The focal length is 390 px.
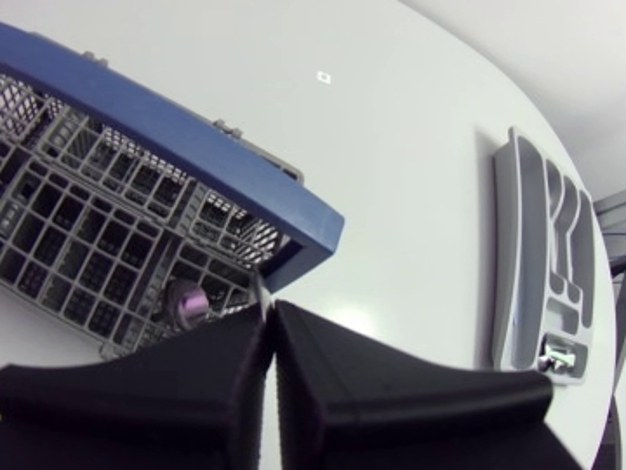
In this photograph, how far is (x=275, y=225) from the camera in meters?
0.137

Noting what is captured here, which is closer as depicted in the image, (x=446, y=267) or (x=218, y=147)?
(x=218, y=147)

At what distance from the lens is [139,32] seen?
1.151ft

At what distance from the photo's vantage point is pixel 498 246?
1.693 feet

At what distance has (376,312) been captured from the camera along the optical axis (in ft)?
1.303

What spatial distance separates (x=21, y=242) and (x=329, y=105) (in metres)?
0.361

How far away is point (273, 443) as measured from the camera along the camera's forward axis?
12.24 inches

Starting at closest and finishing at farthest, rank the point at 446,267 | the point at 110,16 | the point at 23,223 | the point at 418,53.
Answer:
the point at 23,223 → the point at 110,16 → the point at 446,267 → the point at 418,53

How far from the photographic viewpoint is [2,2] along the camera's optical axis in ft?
0.908

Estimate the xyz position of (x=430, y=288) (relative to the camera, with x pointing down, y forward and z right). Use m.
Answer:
(0.062, 0.441, 0.136)

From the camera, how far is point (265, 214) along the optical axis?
13.3 centimetres

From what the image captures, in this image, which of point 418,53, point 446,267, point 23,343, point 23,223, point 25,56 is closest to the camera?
point 25,56

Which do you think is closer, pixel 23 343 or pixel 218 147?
pixel 218 147

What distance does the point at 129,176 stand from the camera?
20.0cm

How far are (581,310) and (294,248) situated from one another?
599mm

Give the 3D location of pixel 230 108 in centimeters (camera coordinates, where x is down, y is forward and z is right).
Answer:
(-12.8, 37.9, -8.3)

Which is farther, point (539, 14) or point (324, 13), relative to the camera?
point (539, 14)

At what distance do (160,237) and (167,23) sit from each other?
0.301 m

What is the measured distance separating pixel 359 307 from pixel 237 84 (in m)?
0.263

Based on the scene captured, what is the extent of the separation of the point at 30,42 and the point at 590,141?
46.59 inches

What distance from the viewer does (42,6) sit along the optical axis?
301 millimetres

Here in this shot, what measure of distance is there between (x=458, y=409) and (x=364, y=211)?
38.3 centimetres

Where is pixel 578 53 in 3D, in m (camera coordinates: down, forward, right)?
(-0.360, 0.621, 0.567)
